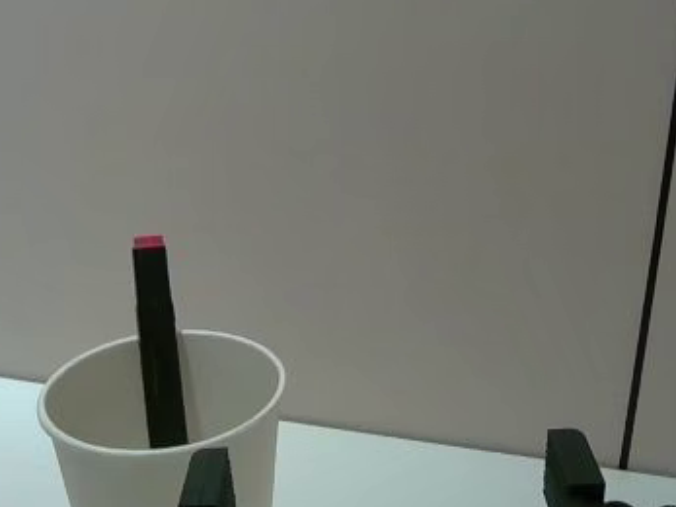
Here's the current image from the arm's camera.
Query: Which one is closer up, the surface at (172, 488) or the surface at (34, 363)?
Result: surface at (172, 488)
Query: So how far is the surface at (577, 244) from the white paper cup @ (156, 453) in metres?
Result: 0.236
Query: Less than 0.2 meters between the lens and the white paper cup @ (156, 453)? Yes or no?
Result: no
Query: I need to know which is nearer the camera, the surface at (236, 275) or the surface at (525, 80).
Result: surface at (525, 80)
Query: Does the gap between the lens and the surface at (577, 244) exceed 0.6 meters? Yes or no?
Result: no
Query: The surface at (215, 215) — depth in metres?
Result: 0.438
